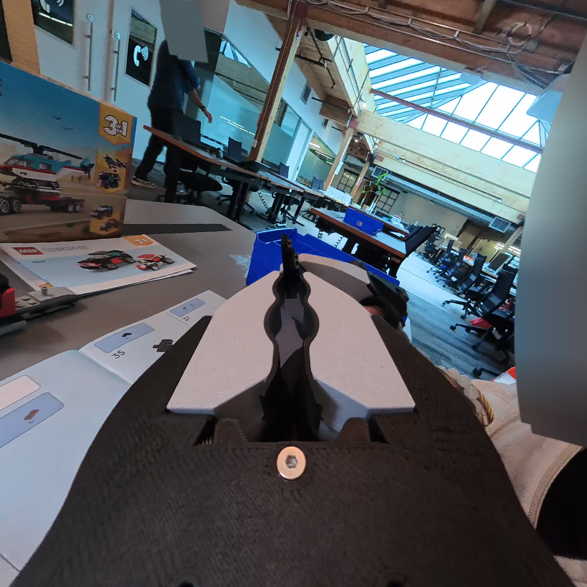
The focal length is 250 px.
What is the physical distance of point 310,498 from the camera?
0.045 m

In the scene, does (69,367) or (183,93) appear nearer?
(69,367)

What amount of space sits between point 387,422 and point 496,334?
14.381 feet

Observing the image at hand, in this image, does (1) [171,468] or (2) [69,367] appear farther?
(2) [69,367]

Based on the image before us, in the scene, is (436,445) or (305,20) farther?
(305,20)

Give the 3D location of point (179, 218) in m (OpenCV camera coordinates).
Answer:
(-0.298, -0.194, 0.641)

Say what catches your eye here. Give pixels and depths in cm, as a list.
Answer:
- closed booklet (101, 260): 34.8 cm
- table (197, 219): 69.3 cm
- person (171, 111): 268.2 cm
- open manual (95, 359): 22.2 cm
- blue bin (270, 254): 41.9 cm

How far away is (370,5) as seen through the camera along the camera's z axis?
10.510ft

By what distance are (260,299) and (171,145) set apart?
9.021 ft

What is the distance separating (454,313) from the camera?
3.929 meters

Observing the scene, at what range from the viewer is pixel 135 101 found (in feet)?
13.343

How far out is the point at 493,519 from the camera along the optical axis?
0.045 meters

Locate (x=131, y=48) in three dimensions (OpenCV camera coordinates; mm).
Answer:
(-2418, -3648, 3671)

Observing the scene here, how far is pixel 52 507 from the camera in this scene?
0.137 metres

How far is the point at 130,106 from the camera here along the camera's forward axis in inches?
158.85

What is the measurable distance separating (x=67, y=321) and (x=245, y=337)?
0.262m

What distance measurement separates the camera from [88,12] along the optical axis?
313.4 centimetres

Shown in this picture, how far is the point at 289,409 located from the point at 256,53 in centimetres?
622.0
